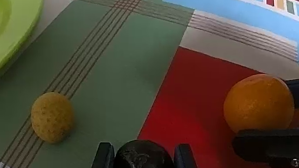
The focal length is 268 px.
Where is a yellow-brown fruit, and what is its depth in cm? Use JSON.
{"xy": [52, 117], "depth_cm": 13.6}
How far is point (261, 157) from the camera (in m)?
0.12
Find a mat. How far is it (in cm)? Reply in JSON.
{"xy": [205, 103], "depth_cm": 16.8}
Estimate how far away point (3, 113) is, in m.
0.16
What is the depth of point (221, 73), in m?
0.18
